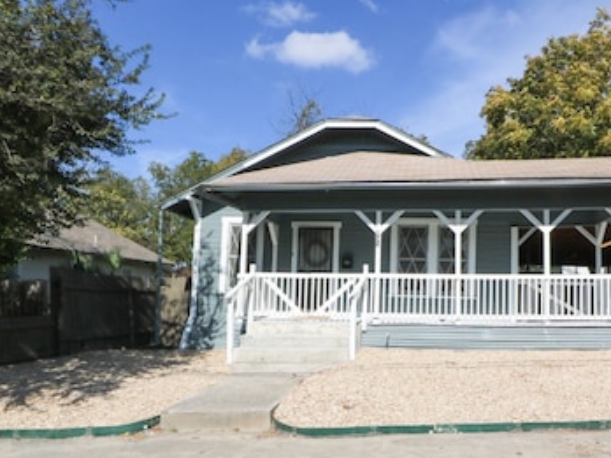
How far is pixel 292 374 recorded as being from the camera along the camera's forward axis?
28.7 feet

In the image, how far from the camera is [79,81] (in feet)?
25.9

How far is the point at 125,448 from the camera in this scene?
5549 mm

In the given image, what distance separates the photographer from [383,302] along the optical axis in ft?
38.6

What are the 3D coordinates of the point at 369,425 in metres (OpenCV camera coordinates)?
(0.70, 2.13, 5.50)

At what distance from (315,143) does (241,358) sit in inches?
276

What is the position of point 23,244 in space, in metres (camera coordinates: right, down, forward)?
(-6.15, 0.42, 12.83)

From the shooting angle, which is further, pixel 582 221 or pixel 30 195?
pixel 582 221

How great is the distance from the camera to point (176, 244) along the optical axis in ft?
122

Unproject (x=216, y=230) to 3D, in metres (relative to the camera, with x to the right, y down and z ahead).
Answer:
(-2.17, 0.09, 13.99)

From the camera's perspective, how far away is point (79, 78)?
8.18 meters

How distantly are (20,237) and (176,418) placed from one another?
6.85 m

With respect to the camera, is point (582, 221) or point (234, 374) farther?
point (582, 221)

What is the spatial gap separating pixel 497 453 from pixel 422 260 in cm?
835

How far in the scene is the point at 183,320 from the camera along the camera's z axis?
50.2ft

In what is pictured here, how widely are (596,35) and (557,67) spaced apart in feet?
7.46

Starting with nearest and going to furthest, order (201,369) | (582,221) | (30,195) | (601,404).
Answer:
(601,404) → (30,195) → (201,369) → (582,221)

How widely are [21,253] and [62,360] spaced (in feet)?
10.2

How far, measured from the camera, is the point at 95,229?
26.0 meters

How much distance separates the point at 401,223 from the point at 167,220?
3322 centimetres

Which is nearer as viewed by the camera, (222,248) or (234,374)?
(234,374)

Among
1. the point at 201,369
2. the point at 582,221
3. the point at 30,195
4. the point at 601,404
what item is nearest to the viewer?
the point at 601,404

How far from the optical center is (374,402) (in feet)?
20.5
